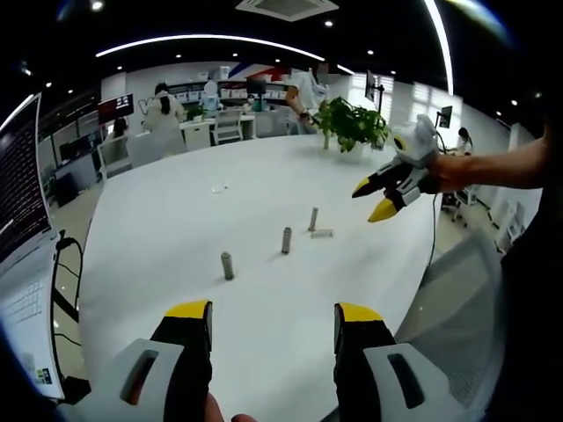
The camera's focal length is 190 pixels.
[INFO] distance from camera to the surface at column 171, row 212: 45.7 centimeters
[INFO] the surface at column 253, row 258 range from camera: 34.4 centimeters
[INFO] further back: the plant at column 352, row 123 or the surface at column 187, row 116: the surface at column 187, row 116
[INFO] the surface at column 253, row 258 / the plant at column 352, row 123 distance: 74.8 centimeters
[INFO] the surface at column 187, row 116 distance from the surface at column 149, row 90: 237.7 centimeters
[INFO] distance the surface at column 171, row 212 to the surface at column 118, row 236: 17.4 centimeters
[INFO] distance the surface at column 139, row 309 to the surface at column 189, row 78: 609.2 centimeters
